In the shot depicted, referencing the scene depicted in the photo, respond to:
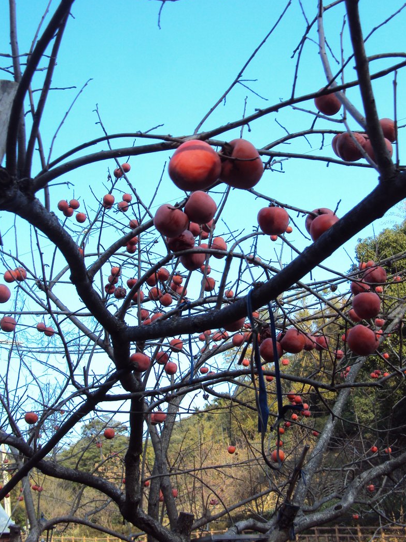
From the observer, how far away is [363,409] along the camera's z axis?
387 inches

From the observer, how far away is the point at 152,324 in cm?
173

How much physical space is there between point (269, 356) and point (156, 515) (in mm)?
2595

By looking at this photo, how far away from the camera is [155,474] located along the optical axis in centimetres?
380

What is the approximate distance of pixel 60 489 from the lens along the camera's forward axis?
11682 millimetres

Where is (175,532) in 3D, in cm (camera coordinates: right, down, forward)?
(-17, 159, 294)

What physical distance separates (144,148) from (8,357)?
7.53 ft

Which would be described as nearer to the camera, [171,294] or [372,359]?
[171,294]

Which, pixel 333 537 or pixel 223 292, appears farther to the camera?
pixel 333 537

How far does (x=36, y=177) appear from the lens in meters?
1.47

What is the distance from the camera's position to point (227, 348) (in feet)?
11.7

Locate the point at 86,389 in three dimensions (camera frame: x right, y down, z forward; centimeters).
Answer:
(-55, 56, 230)

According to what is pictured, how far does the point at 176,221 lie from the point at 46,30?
2.07 feet

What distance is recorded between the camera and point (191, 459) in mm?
9055

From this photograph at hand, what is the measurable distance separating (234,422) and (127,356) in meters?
9.42

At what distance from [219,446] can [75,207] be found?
5.64 m

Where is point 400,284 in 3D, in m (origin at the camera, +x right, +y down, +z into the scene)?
(3.38, 0.24, 8.29)

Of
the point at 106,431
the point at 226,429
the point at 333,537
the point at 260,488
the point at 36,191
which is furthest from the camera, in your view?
the point at 226,429

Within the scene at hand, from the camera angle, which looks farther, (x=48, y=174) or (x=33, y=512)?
(x=33, y=512)

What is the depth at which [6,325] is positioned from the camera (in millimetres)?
3306

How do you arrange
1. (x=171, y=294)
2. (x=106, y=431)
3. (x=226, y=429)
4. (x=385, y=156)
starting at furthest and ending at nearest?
(x=226, y=429) > (x=106, y=431) > (x=171, y=294) > (x=385, y=156)

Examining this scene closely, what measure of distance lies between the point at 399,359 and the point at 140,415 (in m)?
1.56

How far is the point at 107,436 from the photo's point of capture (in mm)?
3709
